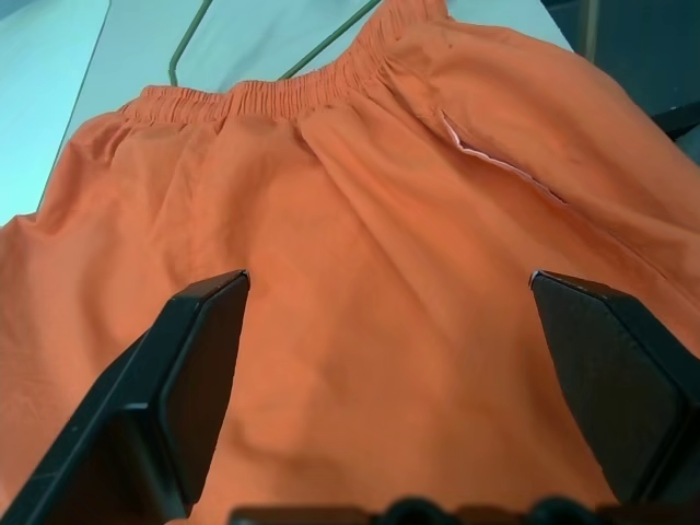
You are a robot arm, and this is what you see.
- Which one's nearer, the spot at pixel (252, 164) or the spot at pixel (615, 154)?
= spot at pixel (615, 154)
- Which one's nearer, the spot at pixel (626, 387) or the spot at pixel (113, 255)?
= spot at pixel (626, 387)
- Could you check if the spot at pixel (325, 463) is closer to the camera than 0.09m?
= no
- So how far is the spot at pixel (336, 393) from the spot at pixel (325, 463)? (in meters) Just the number.
= 0.024
- How far off is the spot at pixel (605, 137) from whoever took this picture? (in meters) Just the number.
= 0.139
- How far are the spot at pixel (626, 387) and the spot at pixel (252, 164) from each other? (in meters) Just the number.
= 0.191
- what is distance of the spot at pixel (336, 393) to the camera
(in meters) Just the number.
= 0.157
- Please compute the straight-line distance between the spot at pixel (605, 137) and the spot at pixel (615, 154). (in meters) Just the number.
= 0.007
